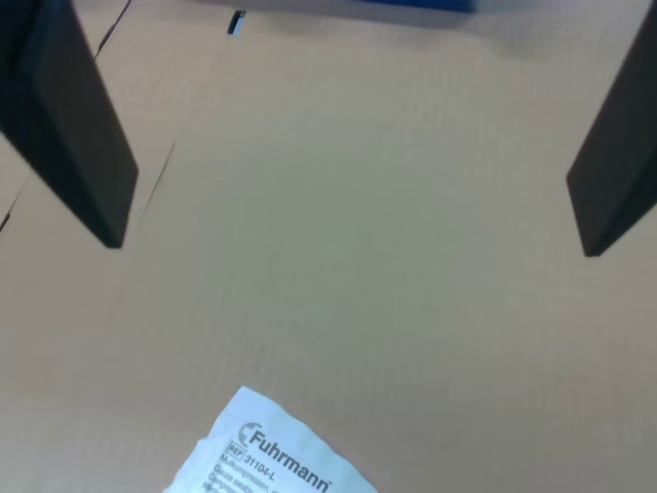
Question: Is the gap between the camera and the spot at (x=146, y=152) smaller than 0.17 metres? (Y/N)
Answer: N

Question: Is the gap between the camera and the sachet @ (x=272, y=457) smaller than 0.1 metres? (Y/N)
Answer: N

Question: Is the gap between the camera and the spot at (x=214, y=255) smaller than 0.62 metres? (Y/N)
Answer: Y

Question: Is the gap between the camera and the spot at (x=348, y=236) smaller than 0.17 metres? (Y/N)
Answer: N

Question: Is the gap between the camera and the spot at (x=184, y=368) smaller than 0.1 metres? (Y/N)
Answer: N

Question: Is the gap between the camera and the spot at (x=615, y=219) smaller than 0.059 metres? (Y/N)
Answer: N

